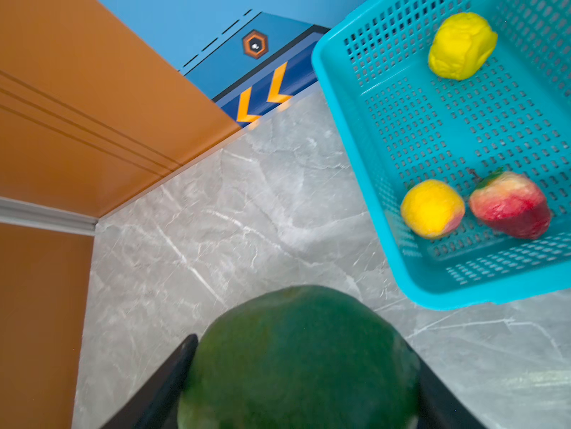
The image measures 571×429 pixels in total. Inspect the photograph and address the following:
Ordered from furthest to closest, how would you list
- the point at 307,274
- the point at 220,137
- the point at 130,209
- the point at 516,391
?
the point at 130,209
the point at 220,137
the point at 307,274
the point at 516,391

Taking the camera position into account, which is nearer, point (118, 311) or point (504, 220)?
point (504, 220)

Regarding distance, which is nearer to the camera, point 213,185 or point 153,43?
point 153,43

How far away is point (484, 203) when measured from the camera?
24.8 cm

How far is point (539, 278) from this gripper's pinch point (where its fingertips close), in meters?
0.201

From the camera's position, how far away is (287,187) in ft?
1.435

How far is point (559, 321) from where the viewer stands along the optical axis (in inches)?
9.17

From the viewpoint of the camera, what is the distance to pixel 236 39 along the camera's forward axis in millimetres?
395

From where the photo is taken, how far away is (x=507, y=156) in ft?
0.920

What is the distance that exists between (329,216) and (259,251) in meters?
0.141

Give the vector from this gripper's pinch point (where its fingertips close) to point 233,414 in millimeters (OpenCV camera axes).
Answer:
(-18, 0, -32)

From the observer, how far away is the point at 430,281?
9.36 inches

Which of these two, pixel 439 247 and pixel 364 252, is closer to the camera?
pixel 439 247

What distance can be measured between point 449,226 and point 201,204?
0.468 metres

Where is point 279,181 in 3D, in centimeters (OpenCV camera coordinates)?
(-1.0, -5.9, 44.9)

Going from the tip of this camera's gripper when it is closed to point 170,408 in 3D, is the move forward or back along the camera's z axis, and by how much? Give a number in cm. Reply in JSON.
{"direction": "back", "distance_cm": 2.3}

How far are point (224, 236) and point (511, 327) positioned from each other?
44.1 cm

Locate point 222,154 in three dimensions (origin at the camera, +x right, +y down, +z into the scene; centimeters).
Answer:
(-14.0, -12.5, 54.5)

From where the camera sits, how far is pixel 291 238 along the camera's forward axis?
409 millimetres

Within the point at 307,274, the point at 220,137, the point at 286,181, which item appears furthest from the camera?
the point at 220,137

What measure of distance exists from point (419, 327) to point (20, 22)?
2.100ft

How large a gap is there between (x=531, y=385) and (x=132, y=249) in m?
0.755

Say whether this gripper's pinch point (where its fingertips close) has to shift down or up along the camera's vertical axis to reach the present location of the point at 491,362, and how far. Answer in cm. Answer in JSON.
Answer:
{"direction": "down", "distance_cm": 9.9}

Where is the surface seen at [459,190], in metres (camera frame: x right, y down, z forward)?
(0.224, -0.029, 0.299)

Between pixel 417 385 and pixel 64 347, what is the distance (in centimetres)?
87.3

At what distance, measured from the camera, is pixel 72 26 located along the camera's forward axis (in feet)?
1.128

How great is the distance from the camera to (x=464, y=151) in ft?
0.999
